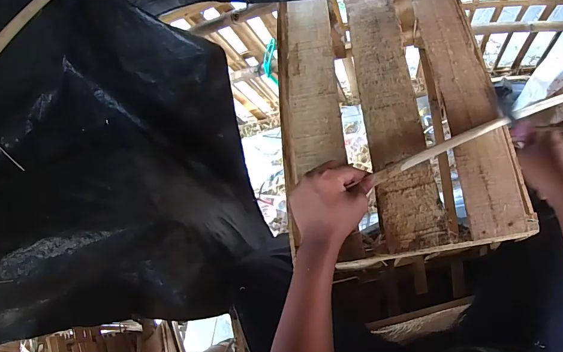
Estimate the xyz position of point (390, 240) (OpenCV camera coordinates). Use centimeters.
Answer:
(14.3, 8.5, 46.6)

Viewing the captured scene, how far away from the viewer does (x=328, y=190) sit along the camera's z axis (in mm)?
435

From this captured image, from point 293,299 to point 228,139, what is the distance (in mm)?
597

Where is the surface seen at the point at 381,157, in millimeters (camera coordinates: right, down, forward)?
(143, -28, 515)

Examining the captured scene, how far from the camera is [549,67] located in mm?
828

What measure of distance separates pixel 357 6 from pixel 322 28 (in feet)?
0.24

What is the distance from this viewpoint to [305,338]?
388mm

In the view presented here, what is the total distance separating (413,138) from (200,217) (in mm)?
466

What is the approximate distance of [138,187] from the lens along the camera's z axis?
65.7 cm

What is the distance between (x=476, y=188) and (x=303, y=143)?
260 millimetres

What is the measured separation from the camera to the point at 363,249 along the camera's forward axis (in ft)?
1.54

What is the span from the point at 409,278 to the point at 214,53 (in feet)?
2.15

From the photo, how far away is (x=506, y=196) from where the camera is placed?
437mm

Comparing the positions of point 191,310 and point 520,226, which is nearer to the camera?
point 520,226

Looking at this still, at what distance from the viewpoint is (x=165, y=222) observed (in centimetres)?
66.8

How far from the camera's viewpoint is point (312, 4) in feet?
2.10

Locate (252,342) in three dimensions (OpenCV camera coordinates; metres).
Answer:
(-0.064, 0.289, 0.612)

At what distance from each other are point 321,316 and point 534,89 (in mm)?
937

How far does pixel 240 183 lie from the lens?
1026mm
